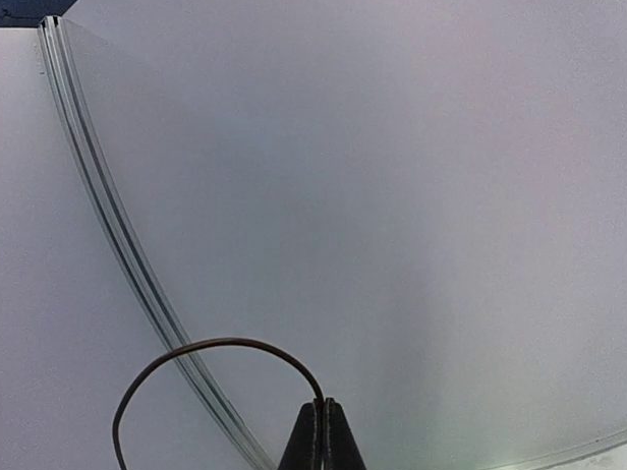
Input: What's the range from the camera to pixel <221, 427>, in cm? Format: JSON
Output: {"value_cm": 53.9}
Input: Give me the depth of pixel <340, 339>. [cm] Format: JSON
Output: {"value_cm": 42.7}
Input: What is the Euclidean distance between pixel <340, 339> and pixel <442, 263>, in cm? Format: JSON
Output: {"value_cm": 16.3}
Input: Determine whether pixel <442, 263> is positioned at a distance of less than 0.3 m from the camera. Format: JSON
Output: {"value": false}
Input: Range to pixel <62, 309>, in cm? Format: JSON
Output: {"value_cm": 33.5}
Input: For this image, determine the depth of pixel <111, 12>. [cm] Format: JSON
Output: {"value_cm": 32.8}
